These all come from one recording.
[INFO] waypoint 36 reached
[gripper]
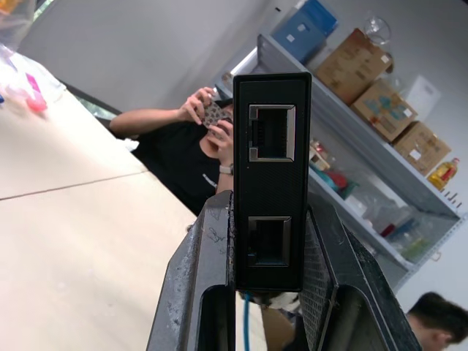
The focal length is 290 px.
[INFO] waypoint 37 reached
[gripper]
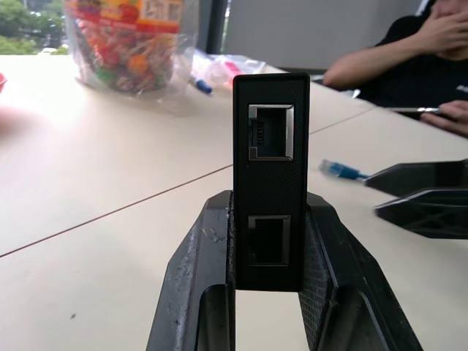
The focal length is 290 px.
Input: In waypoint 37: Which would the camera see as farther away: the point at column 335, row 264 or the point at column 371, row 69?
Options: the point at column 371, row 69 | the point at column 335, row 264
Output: the point at column 371, row 69
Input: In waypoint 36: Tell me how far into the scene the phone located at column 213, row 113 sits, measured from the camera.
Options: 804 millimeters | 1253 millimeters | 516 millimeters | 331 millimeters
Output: 804 millimeters
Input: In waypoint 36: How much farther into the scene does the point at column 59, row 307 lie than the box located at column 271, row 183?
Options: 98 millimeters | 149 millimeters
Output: 149 millimeters
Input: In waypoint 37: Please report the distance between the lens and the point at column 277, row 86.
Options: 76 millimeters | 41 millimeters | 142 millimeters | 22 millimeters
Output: 76 millimeters
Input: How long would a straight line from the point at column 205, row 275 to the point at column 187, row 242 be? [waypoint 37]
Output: 11 millimeters
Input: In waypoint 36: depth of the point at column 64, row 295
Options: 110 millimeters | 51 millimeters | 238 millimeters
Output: 238 millimeters
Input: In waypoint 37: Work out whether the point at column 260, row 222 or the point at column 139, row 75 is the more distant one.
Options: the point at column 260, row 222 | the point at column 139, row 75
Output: the point at column 139, row 75
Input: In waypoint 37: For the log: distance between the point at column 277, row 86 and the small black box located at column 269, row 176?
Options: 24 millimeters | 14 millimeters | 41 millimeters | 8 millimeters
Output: 24 millimeters
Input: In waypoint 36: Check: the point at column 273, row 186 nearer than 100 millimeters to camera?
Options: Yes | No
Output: Yes
